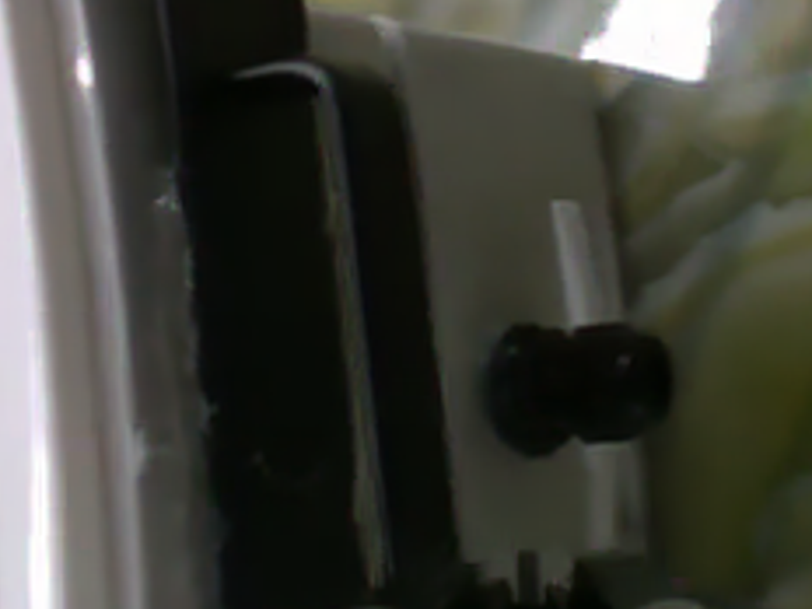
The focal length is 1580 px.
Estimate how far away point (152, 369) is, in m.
0.256
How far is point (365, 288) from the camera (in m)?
0.268
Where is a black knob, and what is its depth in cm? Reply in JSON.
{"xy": [579, 383], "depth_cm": 33.2}
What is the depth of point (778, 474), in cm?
39.4
